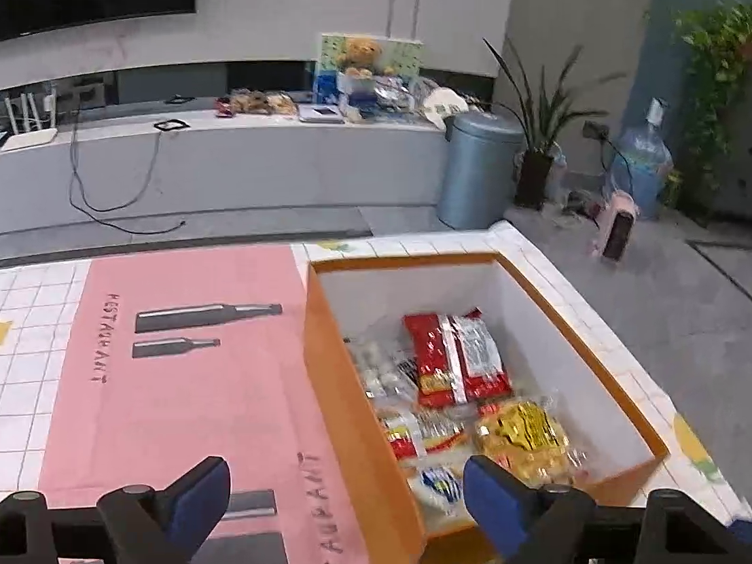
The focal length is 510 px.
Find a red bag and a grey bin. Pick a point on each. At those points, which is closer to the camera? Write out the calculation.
Red bag: pixel (458, 361), depth: about 48.3 cm
Grey bin: pixel (477, 186), depth: about 157.6 cm
Depths: 48.3 < 157.6
Answer: red bag
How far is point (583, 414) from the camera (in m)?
0.434
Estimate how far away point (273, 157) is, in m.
1.553
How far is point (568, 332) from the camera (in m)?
0.453
